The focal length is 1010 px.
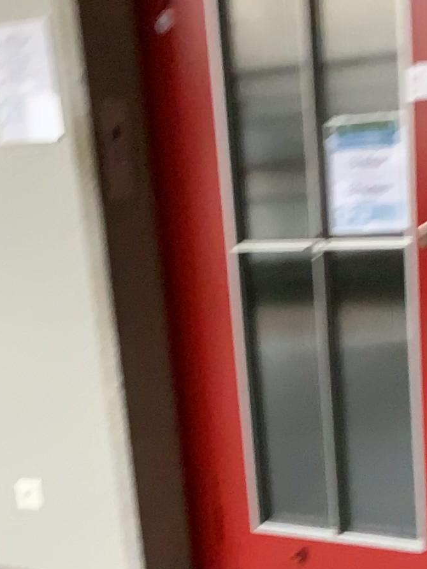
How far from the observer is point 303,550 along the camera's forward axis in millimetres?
2998

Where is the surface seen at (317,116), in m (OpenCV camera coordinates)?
(0.28, -0.45, 2.78)

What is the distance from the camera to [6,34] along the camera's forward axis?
285 cm

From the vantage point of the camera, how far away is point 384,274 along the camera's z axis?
8.97ft

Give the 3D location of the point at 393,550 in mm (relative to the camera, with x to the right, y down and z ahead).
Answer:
(520, 766, 2857)

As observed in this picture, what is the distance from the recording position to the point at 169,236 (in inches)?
119

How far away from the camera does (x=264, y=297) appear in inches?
116

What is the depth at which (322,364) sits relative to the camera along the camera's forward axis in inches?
113

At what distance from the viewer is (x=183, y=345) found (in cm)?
309

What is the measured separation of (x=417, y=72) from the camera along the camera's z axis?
2.59m

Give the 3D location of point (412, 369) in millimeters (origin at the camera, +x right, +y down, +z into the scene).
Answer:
(537, 229, 2717)

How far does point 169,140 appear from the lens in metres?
2.94
